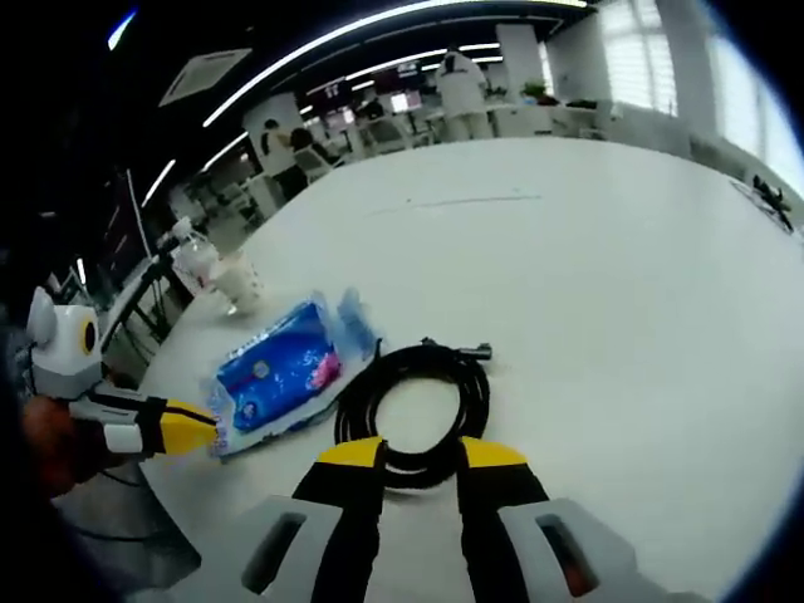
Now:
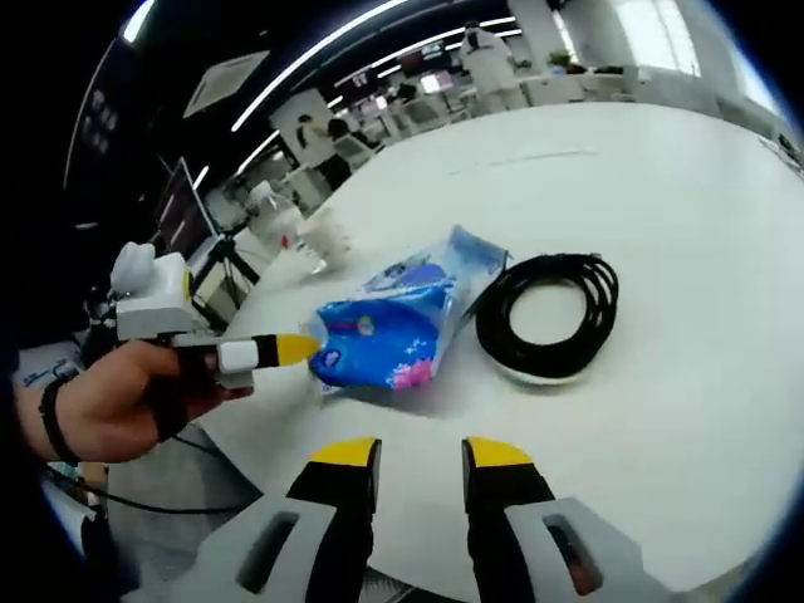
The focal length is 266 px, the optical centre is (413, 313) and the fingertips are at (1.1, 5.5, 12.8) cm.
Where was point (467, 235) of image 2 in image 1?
[354, 305]
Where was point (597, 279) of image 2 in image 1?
[472, 377]
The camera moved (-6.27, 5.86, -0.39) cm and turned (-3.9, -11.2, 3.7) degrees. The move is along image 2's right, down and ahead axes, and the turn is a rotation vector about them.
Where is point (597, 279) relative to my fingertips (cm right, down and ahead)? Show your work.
Match in image 1: (472, 377)
Lens distortion: too large to triangulate
Depth: about 16.5 cm
Right of the camera: about 13.9 cm
Down from the camera: about -2.6 cm
From the fingertips = (right, down, depth) - fingertips = (13.9, -2.6, 16.5) - (1.1, 5.5, 12.8) = (12.8, -8.1, 3.7) cm
Between the fingers? no
